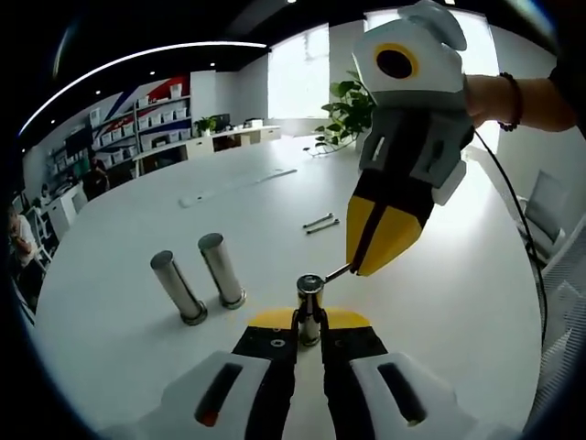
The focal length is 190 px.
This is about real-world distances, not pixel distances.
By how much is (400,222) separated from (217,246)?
4.55 inches

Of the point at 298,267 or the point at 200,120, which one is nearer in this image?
the point at 298,267

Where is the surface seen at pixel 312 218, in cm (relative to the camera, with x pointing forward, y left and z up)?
(27.9, -1.0, 0.7)

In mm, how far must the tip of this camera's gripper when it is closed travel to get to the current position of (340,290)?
59

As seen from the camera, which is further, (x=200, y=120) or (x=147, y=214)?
(x=200, y=120)

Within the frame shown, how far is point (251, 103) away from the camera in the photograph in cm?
406.8

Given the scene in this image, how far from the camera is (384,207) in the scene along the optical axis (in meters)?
0.113

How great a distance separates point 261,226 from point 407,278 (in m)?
0.192

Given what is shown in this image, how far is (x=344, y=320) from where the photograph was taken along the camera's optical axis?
8.8 cm

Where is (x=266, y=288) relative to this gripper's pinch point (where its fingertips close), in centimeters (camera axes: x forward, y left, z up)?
(5.4, 3.9, -0.1)

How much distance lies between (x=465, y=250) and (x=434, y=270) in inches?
3.34

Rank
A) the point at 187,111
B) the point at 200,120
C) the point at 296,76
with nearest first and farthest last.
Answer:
the point at 200,120
the point at 296,76
the point at 187,111

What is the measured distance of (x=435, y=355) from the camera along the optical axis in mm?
98

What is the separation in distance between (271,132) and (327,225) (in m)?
3.219

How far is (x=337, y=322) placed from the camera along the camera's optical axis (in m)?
0.087

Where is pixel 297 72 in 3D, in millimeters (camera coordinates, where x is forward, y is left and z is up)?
(2857, 157, 2846)

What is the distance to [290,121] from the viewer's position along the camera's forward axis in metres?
3.416

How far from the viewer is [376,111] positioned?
0.435ft

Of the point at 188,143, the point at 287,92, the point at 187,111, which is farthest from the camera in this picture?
the point at 187,111

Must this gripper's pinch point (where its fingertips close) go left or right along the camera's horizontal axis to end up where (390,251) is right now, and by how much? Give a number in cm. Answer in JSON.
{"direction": "right", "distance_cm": 4.5}

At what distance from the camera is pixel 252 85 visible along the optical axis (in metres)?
3.813

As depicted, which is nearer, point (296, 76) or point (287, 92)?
point (296, 76)

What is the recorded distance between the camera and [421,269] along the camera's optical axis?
182mm

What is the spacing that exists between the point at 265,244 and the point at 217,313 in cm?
10.5

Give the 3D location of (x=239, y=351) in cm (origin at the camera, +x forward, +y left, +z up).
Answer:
(6.0, 2.6, -5.0)

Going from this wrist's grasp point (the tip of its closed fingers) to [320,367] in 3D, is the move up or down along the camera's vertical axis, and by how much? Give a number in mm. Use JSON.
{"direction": "down", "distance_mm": 39}

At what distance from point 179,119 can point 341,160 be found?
16.156ft
